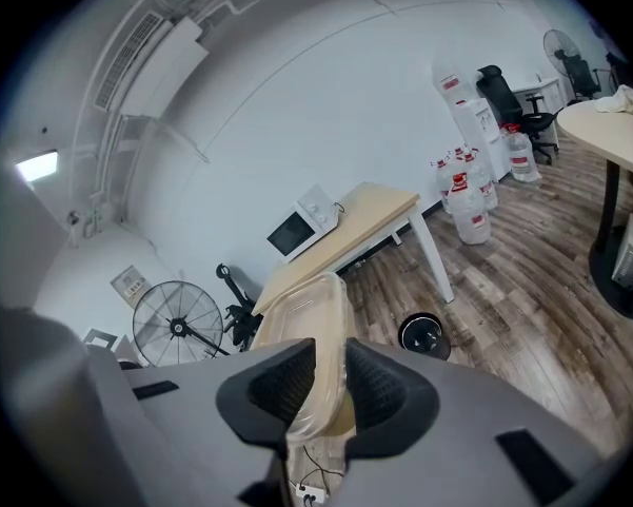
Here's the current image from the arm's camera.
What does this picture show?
A gripper holds a clear plastic container in a white-walled room with a wood-look floor, a table with a microwave on it, fans, and large water bottles by a dispenser.
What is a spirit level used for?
It is used to check whether a surface is perfectly horizontal or vertical.
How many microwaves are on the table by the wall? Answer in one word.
One
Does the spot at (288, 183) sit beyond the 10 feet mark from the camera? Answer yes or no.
No.
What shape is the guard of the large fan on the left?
Round, like a circle
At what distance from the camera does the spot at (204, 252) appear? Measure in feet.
7.0
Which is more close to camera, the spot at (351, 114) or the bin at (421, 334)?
bin at (421, 334)
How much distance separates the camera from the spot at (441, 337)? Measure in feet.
1.9
